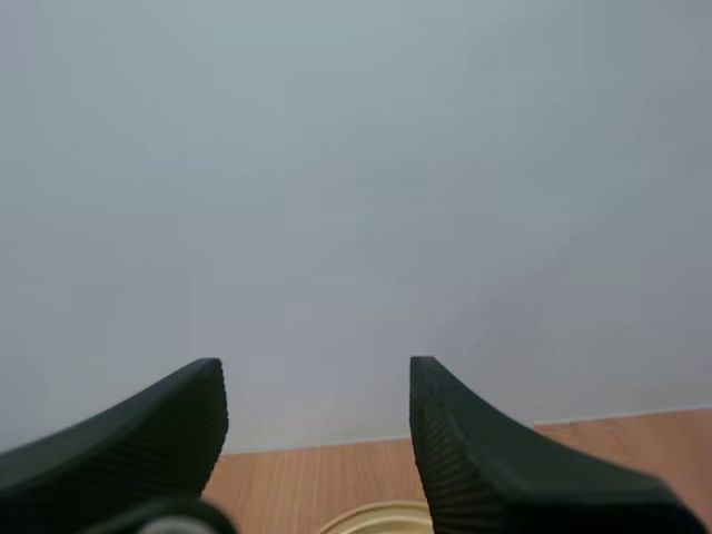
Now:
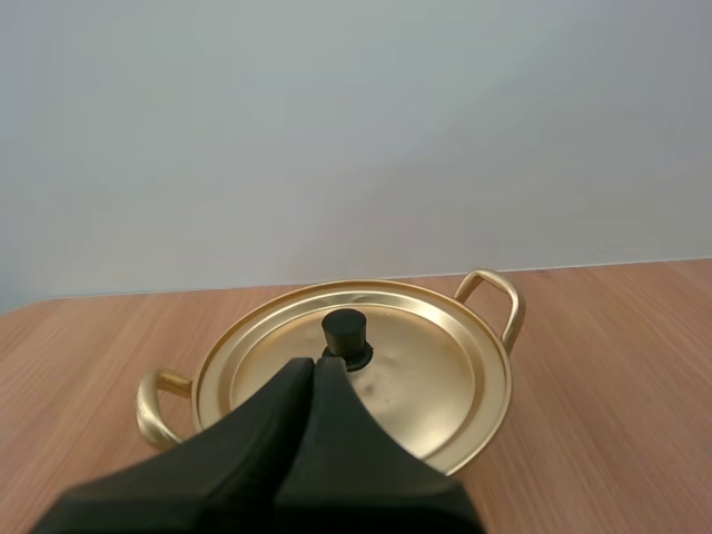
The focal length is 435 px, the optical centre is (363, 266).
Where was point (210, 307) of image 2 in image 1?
[246, 486]
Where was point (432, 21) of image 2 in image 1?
[460, 237]
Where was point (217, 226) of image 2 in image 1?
[251, 409]
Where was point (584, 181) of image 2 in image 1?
[611, 354]
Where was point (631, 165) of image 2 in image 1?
[658, 338]
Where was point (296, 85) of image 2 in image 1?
[328, 294]
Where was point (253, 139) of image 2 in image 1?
[286, 339]
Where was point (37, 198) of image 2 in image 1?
[77, 393]
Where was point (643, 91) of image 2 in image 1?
[668, 280]
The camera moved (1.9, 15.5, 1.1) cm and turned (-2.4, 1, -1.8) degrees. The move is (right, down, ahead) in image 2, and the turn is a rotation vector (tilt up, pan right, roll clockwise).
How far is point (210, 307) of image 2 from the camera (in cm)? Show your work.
In image 1: (246, 486)
Lens distortion: small
With the camera's turn undone = (246, 486) rotated by (2.4, -1, 1.8) degrees = (234, 461)
Disparity in y = 461 - 307 = 154 px
Pixels from centre = 461 - 266 = 195 px
Depth = (focal length · move down - pixels from centre · move ahead) / disparity = (435 · 15.5 - 195 · 1.1) / 154 = (6742.5 - 214.5) / 154 = 6528 / 154 = 42.4 cm
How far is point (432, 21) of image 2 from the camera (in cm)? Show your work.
In image 1: (460, 237)
Lens distortion: small
With the camera's turn undone = (460, 237) rotated by (2.4, -1, 1.8) degrees = (454, 222)
Disparity in y = 222 - 21 = 201 px
Pixels from centre = 222 - 266 = -44 px
Depth = (focal length · move down - pixels from centre · move ahead) / disparity = (435 · 15.5 - (-44) · 1.1) / 201 = (6742.5 - (-48.4)) / 201 = 6790.9 / 201 = 33.8 cm
